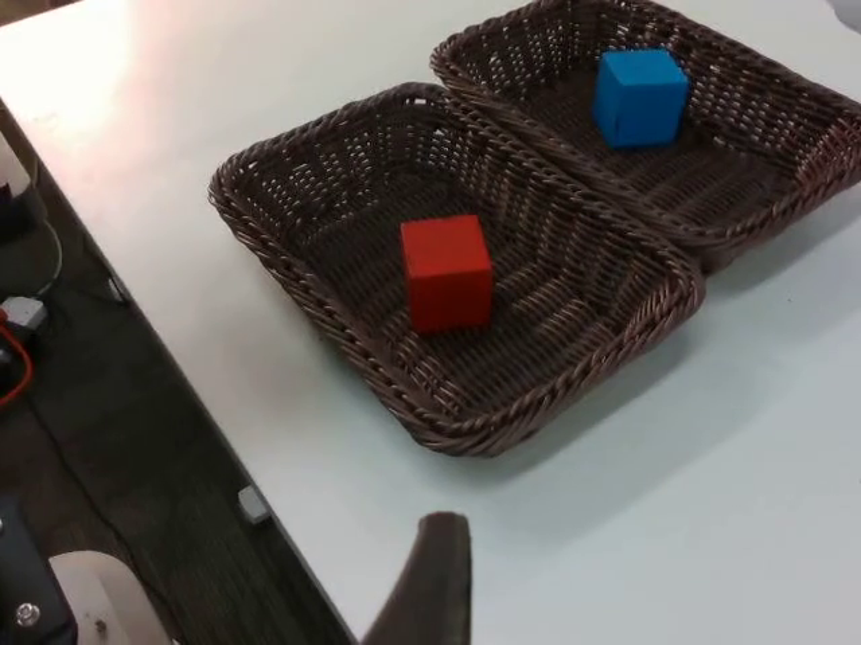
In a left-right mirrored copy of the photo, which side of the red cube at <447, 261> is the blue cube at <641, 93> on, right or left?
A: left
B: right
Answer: A
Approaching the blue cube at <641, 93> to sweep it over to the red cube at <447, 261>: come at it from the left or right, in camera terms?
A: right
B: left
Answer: A
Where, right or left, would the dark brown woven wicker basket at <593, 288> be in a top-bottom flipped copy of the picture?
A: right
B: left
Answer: A
